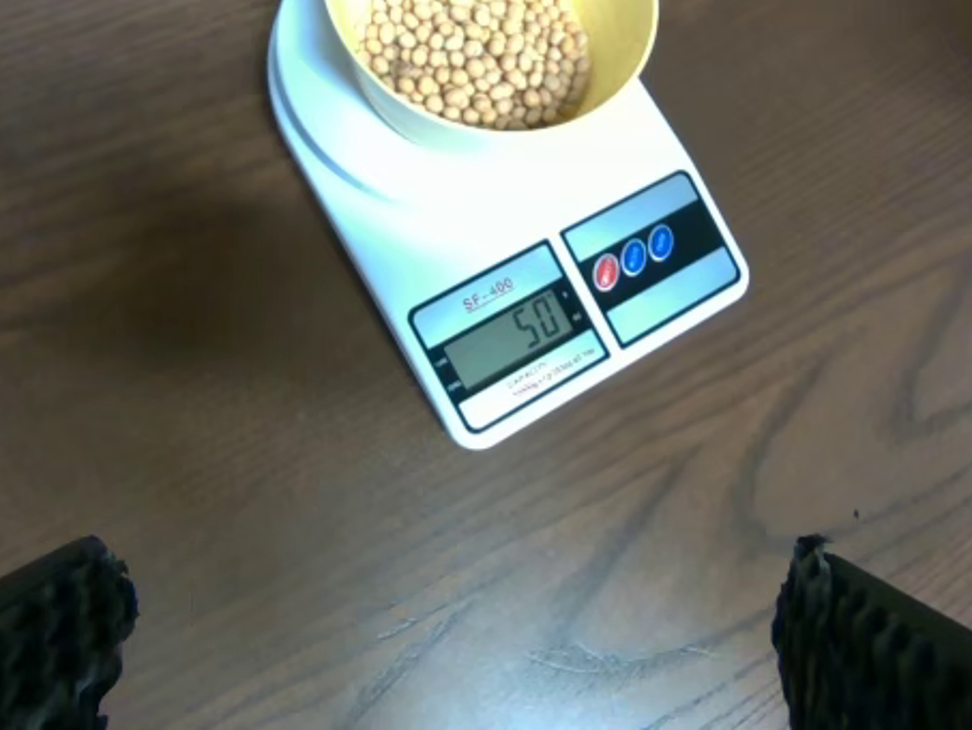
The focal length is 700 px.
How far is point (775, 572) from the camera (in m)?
0.295
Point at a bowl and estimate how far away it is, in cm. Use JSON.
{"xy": [631, 44], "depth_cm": 25.5}
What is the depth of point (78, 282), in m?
0.278
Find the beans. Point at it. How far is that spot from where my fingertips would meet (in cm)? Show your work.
Where the fingertips would meet: pixel (455, 591), depth ≈ 9.5 cm
Beans: pixel (475, 37), depth ≈ 26.8 cm
Forward = object depth - fingertip depth = 26.8 - 9.5 = 17.3 cm
Right of the fingertips ≈ 0.6 cm
Down from the fingertips ≈ -15.2 cm
Distance = √(forward² + right² + down²) = √(17.3² + 0.6² + (-15.2)²) = 23.0 cm
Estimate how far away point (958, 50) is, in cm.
37.1
